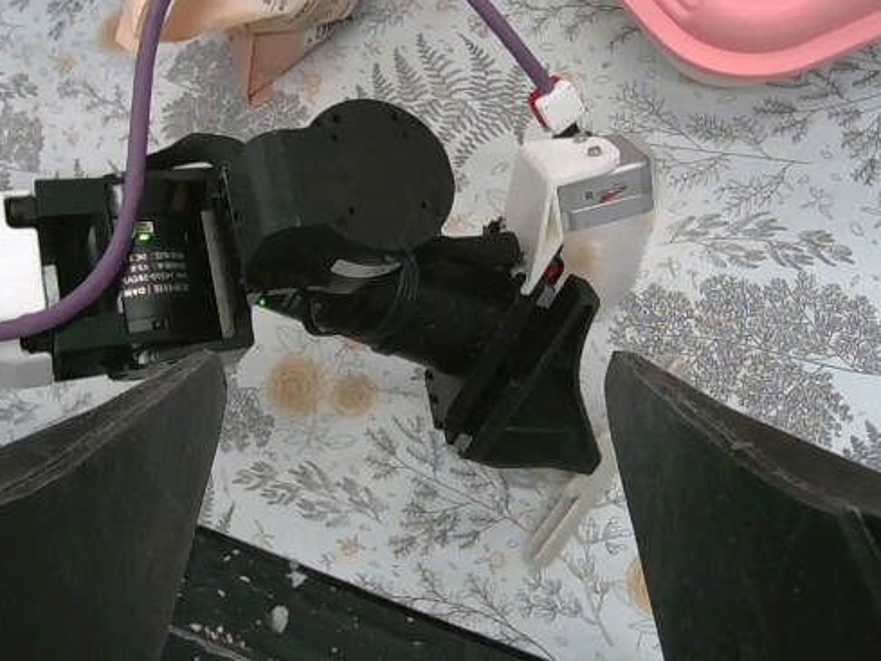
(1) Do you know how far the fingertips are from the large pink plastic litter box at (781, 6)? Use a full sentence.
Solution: The large pink plastic litter box at (781, 6) is located 31.6 cm from the end effector's fingertips.
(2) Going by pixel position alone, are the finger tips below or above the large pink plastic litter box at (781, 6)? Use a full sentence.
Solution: In the photo, the finger tips are below the large pink plastic litter box at (781, 6).
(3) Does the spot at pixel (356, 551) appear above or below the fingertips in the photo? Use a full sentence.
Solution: The spot at pixel (356, 551) appears below the fingertips in the photo.
